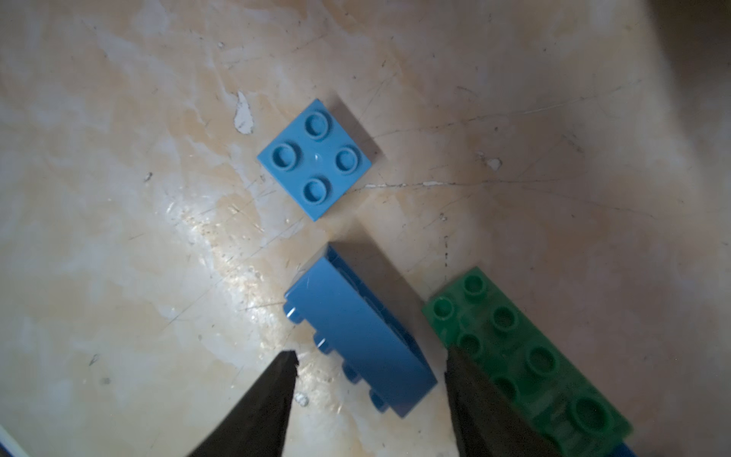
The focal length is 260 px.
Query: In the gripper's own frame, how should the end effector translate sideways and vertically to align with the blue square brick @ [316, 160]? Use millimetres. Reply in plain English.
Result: The in-plane displacement from the gripper axis to the blue square brick @ [316, 160] amounts to 21 mm left and 64 mm up.
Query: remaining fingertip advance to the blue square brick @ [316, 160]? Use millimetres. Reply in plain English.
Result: In the pointing direction, the distance still to close between the jaws and the blue square brick @ [316, 160] is 36 mm.
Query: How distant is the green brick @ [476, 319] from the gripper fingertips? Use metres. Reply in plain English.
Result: The Euclidean distance from the gripper fingertips to the green brick @ [476, 319] is 0.047 m.
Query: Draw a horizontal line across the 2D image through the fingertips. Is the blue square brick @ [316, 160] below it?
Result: No.
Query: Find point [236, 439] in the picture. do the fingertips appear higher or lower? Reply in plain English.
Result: The fingertips are higher in the picture.
